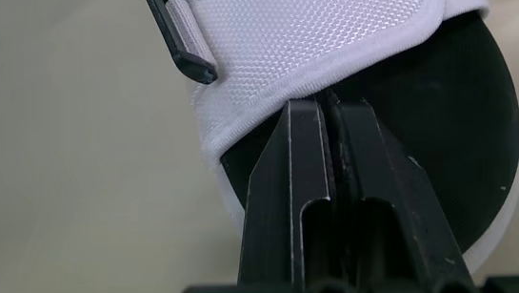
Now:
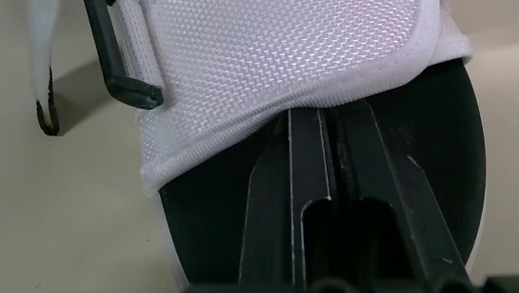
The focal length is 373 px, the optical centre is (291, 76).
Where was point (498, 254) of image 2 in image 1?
out of view
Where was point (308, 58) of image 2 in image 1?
[336, 24]
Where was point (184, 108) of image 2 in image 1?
[235, 81]
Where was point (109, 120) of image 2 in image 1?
[171, 110]
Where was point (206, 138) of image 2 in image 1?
[259, 105]
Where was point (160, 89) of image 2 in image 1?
[214, 66]
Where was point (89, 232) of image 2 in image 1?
[169, 201]
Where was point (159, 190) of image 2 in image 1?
[220, 159]
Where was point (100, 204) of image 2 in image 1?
[175, 178]
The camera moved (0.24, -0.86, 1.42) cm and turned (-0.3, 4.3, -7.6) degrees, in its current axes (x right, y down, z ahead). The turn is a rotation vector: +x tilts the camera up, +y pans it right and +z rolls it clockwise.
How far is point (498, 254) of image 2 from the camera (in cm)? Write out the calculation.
In image 1: out of view, so can't triangulate
Depth by eye ~ 8.9 cm
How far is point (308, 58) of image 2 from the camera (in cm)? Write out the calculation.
In image 1: (336, 24)
Lens distortion: small
With the camera's turn undone = (336, 24) rotated by (0.3, -4.3, 7.6) degrees = (314, 27)
Shift in y = 27 - 58 = -31 px
Pixels from centre = 27 - 76 = -49 px
Depth = (focal length * move down - pixels from centre * move ahead) / shift = (373 * (-0.86) - (-49) * 1.42) / (-31) = (-320.78 - (-69.58)) / (-31) = -251.2 / (-31) = 8.1 cm
